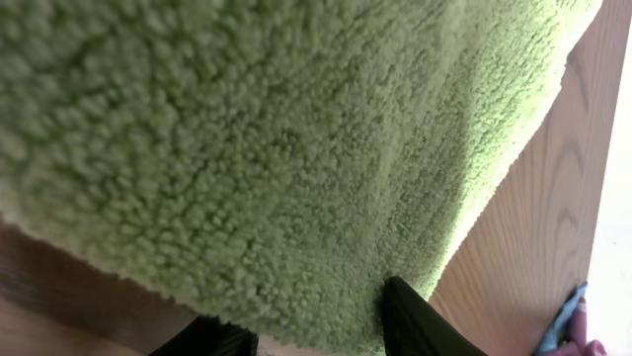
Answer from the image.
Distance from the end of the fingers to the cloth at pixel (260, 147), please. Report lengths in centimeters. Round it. About 5 cm.
